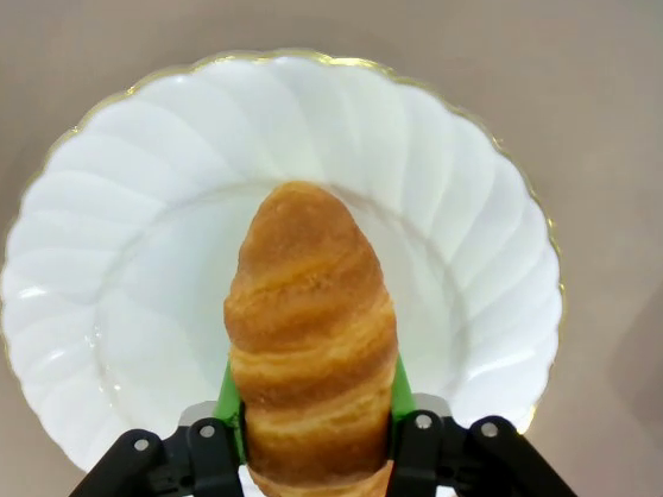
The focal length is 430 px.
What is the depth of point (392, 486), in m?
0.081
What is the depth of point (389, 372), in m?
0.112
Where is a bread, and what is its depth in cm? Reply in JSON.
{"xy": [309, 315], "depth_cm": 10.4}
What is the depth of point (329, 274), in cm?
10.5
